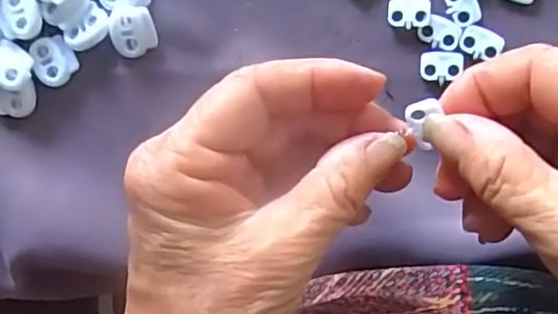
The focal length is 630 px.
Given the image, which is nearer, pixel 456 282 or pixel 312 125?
pixel 312 125

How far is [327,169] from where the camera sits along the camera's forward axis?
20.3 centimetres

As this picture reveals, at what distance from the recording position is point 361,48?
275 millimetres

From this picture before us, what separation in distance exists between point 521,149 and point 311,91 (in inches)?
2.66

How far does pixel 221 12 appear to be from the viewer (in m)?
0.282

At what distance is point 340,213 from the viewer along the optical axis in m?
0.201

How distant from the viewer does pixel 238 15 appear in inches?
11.07

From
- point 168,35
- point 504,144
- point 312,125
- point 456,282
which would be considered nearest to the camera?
point 504,144

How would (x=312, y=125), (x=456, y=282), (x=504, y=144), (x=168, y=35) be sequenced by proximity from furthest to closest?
(x=168, y=35) > (x=456, y=282) > (x=312, y=125) > (x=504, y=144)

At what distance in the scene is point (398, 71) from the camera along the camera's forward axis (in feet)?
0.899

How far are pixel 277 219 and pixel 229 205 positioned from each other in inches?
0.62

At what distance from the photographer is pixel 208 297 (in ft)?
0.635

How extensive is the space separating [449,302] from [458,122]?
0.094 m

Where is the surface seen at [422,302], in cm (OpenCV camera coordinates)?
(5.9, 5.9, 25.7)

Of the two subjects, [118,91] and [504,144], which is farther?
[118,91]

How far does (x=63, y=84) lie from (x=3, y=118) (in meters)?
0.033

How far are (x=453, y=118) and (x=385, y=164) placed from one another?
0.027 m

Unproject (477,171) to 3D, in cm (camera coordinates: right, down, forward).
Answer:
(6.0, 0.5, 18.7)

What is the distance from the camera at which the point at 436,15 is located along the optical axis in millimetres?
266

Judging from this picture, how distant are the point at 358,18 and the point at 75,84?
13.3 cm

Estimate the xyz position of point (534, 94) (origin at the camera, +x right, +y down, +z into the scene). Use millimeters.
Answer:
(77, -19, 185)

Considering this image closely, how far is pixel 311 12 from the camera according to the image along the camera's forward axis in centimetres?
27.6

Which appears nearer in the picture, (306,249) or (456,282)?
(306,249)
